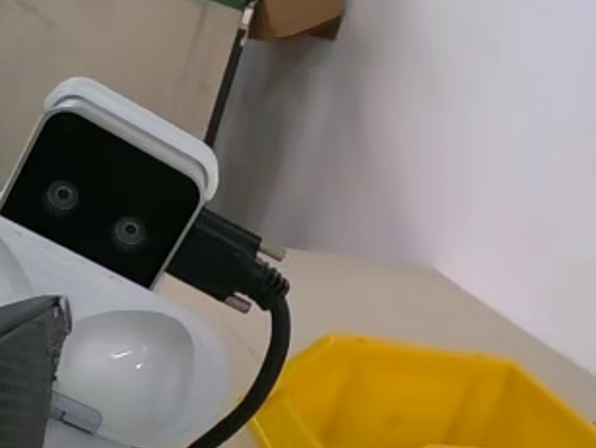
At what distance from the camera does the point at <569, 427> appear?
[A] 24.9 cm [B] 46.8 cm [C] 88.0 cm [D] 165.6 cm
B
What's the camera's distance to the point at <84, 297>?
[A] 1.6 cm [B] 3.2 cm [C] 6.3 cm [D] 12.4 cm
D
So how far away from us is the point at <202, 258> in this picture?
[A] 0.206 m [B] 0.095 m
A
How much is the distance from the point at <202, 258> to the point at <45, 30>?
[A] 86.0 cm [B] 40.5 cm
A
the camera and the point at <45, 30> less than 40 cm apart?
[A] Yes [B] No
B
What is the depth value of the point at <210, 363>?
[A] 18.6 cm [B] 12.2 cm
B
